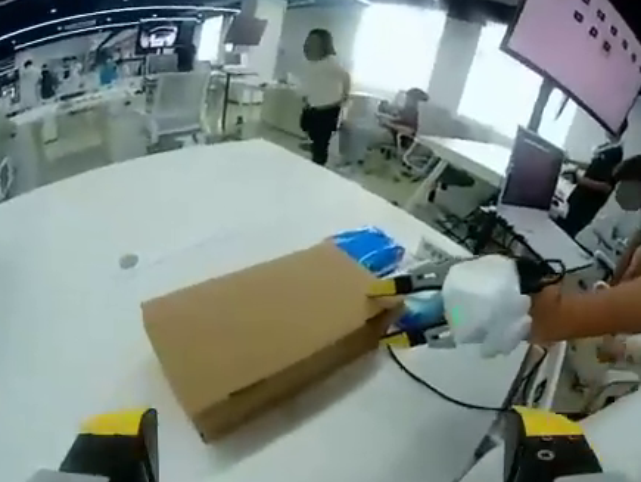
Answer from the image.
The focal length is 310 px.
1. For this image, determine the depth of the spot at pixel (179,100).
2.12 m
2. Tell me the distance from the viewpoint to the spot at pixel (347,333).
0.34 m
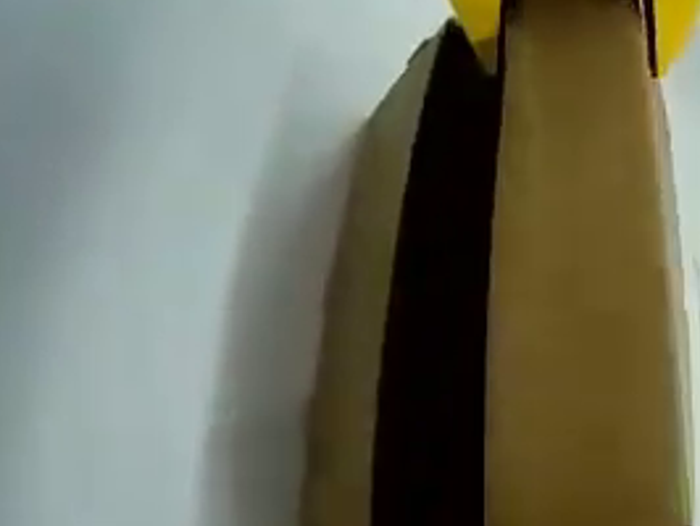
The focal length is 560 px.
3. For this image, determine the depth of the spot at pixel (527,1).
0.17 m
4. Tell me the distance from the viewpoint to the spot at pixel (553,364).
0.11 m
